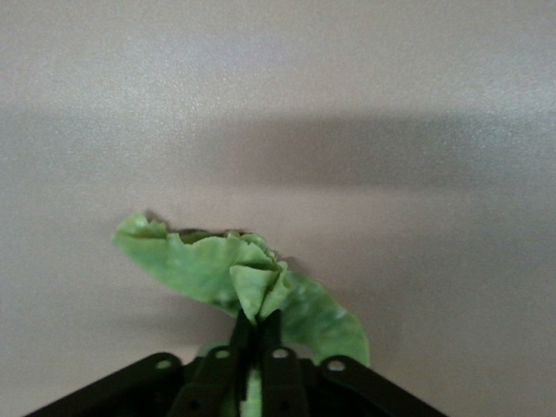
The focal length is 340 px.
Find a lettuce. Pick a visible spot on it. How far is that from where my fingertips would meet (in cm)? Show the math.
Where the fingertips would meet: pixel (259, 339), depth: about 16.4 cm
Lettuce: pixel (228, 271), depth: about 14.7 cm
Ahead = object depth - fingertip depth = 14.7 - 16.4 = -1.7 cm
Right of the fingertips: about -1.2 cm
Down from the fingertips: about -3.6 cm
Straight-line distance = sqrt(ahead^2 + right^2 + down^2) = sqrt((-1.7)^2 + (-1.2)^2 + (-3.6)^2) = 4.2 cm
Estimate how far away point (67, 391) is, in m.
0.172
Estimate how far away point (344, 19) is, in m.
0.129
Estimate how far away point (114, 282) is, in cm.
15.7
